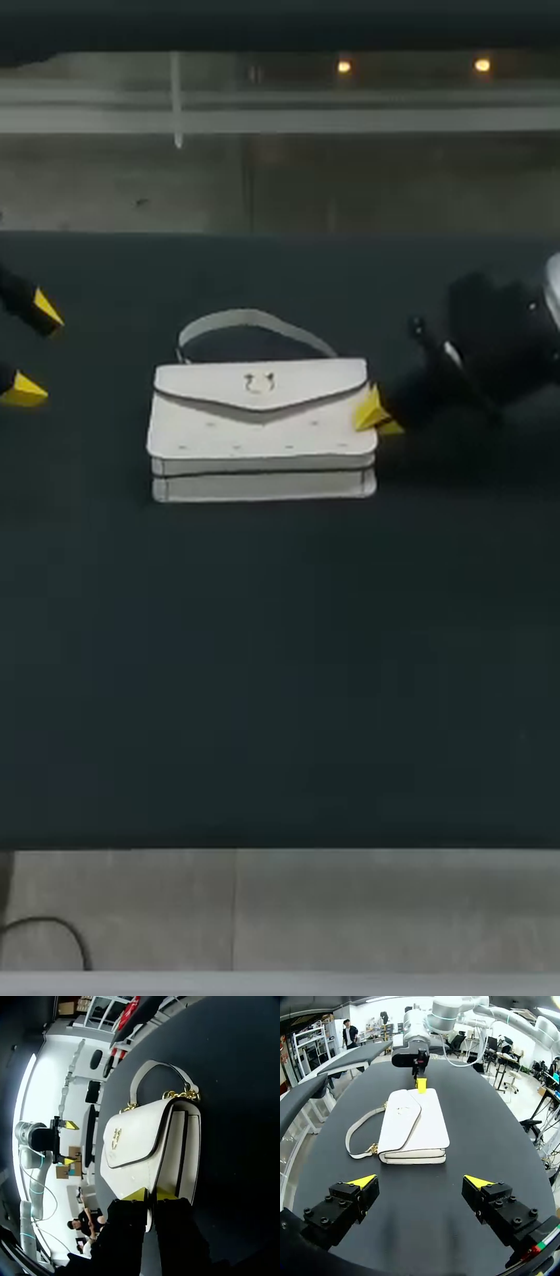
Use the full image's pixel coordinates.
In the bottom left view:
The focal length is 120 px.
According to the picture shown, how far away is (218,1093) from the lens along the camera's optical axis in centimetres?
10.6

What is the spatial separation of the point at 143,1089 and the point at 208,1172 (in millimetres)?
204

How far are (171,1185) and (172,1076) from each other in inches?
6.11

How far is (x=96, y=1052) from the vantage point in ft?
4.342

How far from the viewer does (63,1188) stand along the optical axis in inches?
93.73

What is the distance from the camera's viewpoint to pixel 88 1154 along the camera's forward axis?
4.171 feet

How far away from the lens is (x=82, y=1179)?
2.477 meters

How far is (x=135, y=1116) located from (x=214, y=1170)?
0.340 feet

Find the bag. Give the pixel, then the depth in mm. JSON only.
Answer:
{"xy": [143, 1142], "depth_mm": 110}

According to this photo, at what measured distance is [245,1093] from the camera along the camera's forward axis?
0.256 ft

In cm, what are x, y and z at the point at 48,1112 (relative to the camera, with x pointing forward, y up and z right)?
(210.7, 51.3, -198.8)

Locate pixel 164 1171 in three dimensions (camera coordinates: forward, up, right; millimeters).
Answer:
(106, -32, 21)

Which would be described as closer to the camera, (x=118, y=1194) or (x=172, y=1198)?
(x=172, y=1198)

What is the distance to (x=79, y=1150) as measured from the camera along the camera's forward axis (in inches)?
92.05

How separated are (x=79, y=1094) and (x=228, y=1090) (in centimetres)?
298.1

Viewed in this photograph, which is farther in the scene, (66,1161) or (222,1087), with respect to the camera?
(66,1161)

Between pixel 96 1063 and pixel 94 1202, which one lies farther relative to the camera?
pixel 94 1202

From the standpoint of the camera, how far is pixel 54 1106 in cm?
217.0
